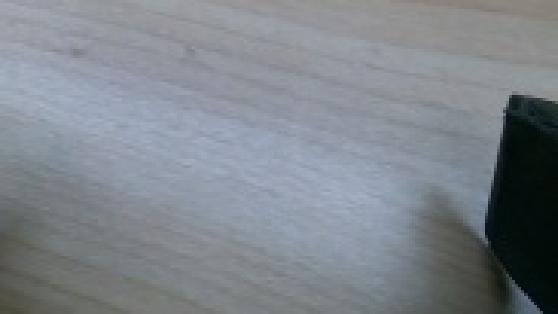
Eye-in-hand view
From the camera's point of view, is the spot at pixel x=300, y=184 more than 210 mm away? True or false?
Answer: false
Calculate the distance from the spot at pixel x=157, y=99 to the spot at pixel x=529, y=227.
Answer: 60 mm
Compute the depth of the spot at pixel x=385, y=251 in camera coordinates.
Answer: 108 mm
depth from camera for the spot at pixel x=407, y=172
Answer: 114 mm
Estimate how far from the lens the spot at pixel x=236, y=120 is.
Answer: 114 mm
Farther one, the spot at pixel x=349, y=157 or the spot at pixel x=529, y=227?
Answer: the spot at pixel x=349, y=157
